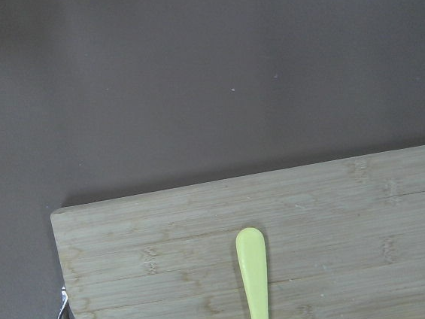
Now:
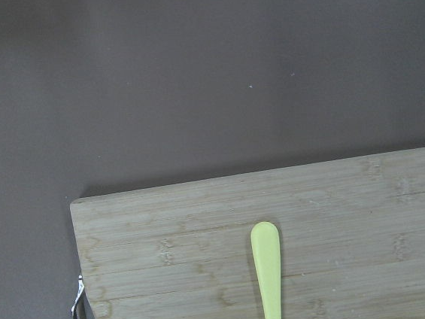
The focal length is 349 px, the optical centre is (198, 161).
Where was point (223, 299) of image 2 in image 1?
[210, 307]
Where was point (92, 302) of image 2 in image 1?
[76, 314]
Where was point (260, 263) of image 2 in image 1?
[246, 270]
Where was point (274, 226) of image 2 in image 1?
[259, 231]
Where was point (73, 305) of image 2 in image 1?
[57, 317]
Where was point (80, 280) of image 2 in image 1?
[63, 291]
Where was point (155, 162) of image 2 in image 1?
[137, 168]
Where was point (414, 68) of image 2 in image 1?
[400, 66]
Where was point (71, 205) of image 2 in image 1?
[52, 215]
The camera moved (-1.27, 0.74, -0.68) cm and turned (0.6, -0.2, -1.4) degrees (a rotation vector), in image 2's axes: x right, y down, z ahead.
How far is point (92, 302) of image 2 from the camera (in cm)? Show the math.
Match in image 1: (76, 314)
Lens distortion: small
With the camera's turn undone = (76, 314) rotated by (-0.6, 0.2, 1.4) degrees = (73, 315)
Disparity in x = 73 - 92 = -19 px
Pixels from centre = 73 - 198 = -125 px
Depth = (focal length * move right - pixels from centre * move ahead) / disparity = (349 * (-1.27) - (-125) * (-0.68)) / (-19) = (-443.23 - 85) / (-19) = -528.23 / (-19) = 27.8 cm
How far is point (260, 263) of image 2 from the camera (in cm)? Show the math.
Match in image 1: (246, 270)
Lens distortion: small
With the camera's turn undone = (246, 270) rotated by (-0.6, 0.2, 1.4) degrees = (245, 275)
Disparity in x = 245 - 260 = -15 px
Pixels from centre = 245 - 198 = 47 px
Depth = (focal length * move right - pixels from centre * move ahead) / disparity = (349 * (-1.27) - 47 * (-0.68)) / (-15) = (-443.23 - (-31.96)) / (-15) = -411.27 / (-15) = 27.4 cm
